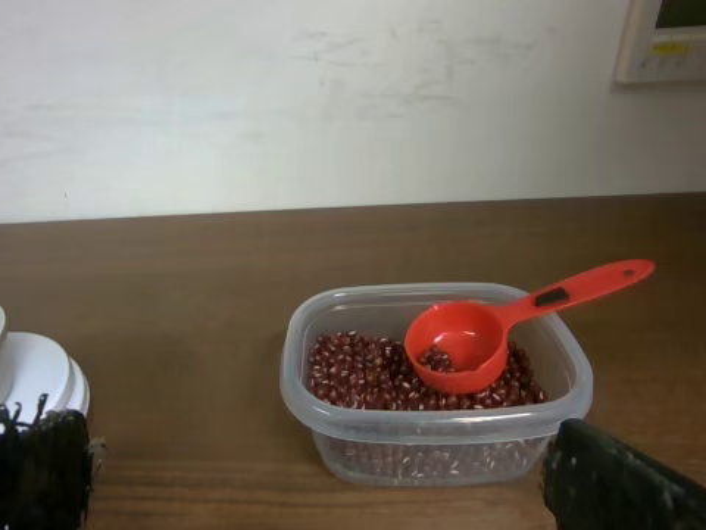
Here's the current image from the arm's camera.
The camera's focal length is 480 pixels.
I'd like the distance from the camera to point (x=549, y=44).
53.4 centimetres

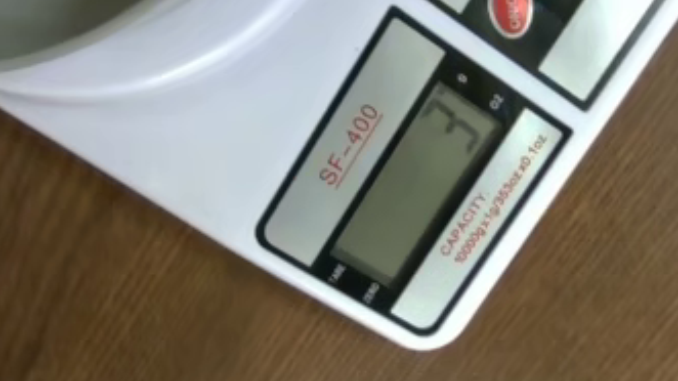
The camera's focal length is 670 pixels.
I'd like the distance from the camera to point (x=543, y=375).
19.2 centimetres

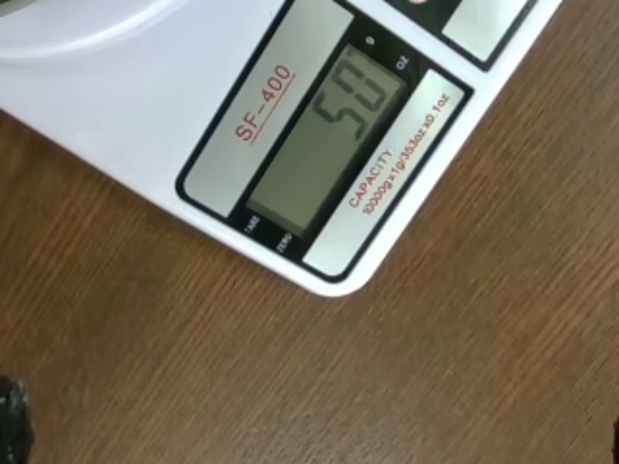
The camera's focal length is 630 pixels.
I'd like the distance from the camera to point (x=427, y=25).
16.3 centimetres

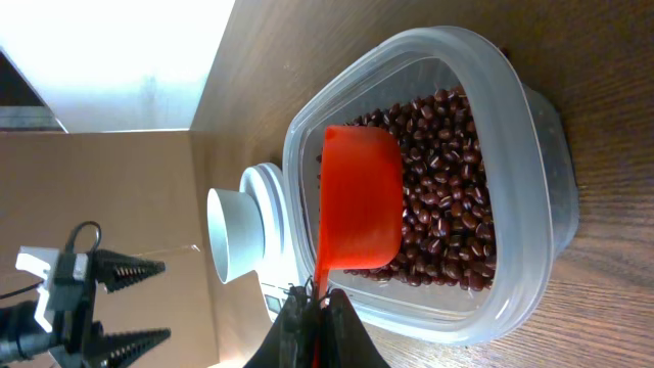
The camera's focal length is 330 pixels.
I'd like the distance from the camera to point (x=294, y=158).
22.3 centimetres

